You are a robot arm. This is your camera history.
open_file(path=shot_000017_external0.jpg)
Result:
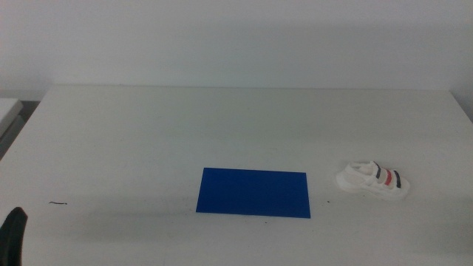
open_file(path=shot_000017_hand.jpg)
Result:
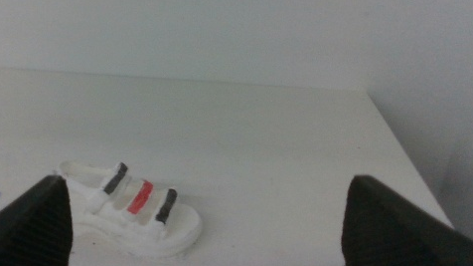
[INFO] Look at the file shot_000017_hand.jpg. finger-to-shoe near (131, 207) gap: 0.235 m
